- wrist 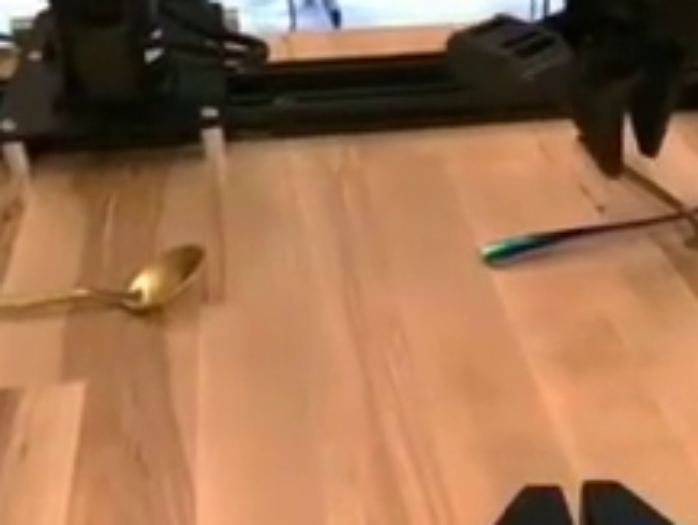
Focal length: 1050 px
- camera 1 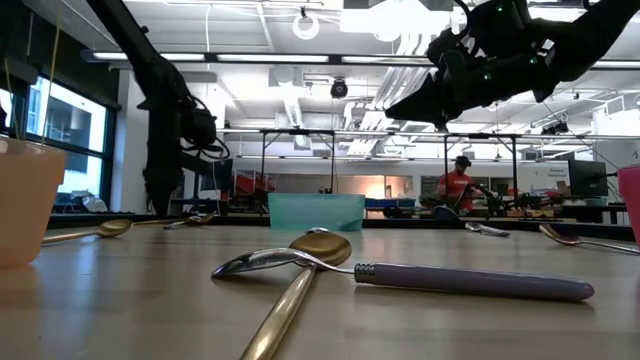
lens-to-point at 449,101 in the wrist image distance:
64.1 centimetres
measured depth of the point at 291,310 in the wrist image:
47.3 centimetres
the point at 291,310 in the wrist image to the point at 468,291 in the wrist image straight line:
8.1 centimetres
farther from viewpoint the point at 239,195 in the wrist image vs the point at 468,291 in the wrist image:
the point at 239,195 in the wrist image
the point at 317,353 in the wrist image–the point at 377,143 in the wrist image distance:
21.0 centimetres
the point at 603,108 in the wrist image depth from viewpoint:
48.2 centimetres
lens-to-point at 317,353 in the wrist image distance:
44.5 centimetres
